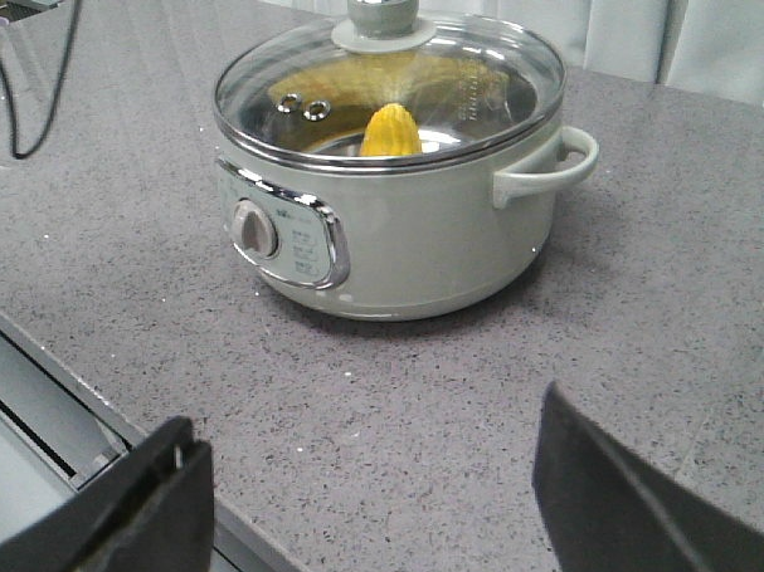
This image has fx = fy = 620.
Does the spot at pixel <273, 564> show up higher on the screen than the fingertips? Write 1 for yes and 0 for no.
0.
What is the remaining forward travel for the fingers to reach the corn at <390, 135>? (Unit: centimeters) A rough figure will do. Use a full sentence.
The gripper's remaining advance to be level with the corn at <390, 135> is 35cm.
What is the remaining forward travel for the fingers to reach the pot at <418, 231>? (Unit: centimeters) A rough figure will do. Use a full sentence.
The gripper's remaining advance to be level with the pot at <418, 231> is 26cm.
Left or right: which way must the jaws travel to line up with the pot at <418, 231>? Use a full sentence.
Aligning the TCP with the pot at <418, 231> requires a shift to the right.
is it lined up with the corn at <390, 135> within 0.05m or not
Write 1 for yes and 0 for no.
1
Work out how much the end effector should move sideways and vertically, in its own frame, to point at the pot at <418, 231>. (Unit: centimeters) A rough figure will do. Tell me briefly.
Move 3cm to the right and 3cm down.
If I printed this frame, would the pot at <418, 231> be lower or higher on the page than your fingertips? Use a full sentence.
In the frame, the pot at <418, 231> appears higher than the fingertips.
